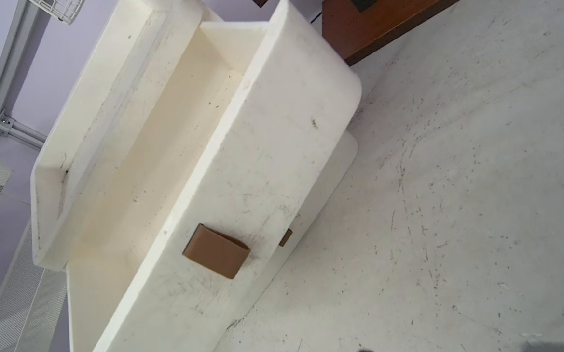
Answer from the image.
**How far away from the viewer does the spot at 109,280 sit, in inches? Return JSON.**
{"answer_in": 11.4}

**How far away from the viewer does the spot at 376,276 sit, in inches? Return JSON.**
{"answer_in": 13.1}

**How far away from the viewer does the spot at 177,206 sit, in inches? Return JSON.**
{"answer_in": 7.0}

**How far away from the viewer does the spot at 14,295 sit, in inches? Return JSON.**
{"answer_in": 21.2}

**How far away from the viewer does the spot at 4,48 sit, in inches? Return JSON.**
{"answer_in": 20.8}

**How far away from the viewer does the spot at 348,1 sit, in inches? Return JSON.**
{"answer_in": 20.4}

